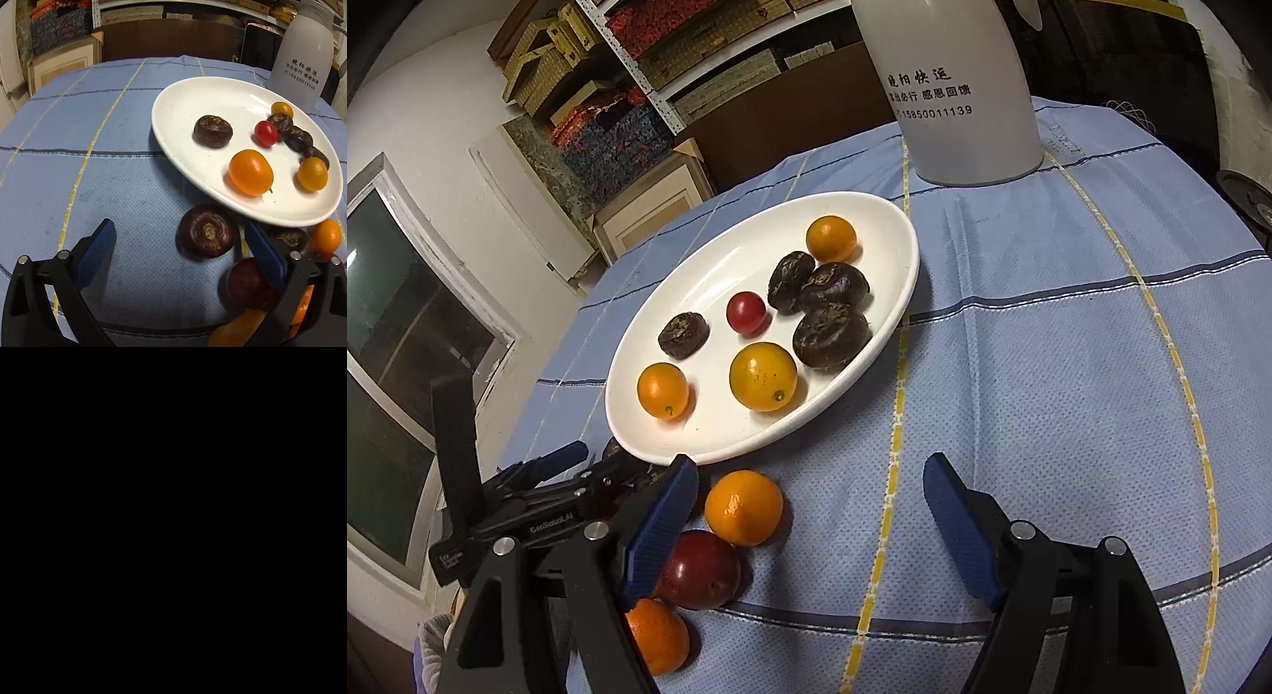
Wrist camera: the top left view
real distance the spot at pixel <156, 210> to the white plate at <248, 213>	74 mm
the red plum at <248, 283> or the white plate at <248, 213> farther away	the white plate
straight-line distance the red plum at <248, 283> to the spot at pixel <212, 90>	254 mm
more distant: the spot at pixel <156, 210> or the spot at pixel <161, 107>	the spot at pixel <161, 107>
the spot at pixel <186, 291> depth	97 mm
camera-to-spot at pixel <212, 90> distance	234 mm
d(the spot at pixel <227, 206>, the spot at pixel <161, 107>)	127 mm
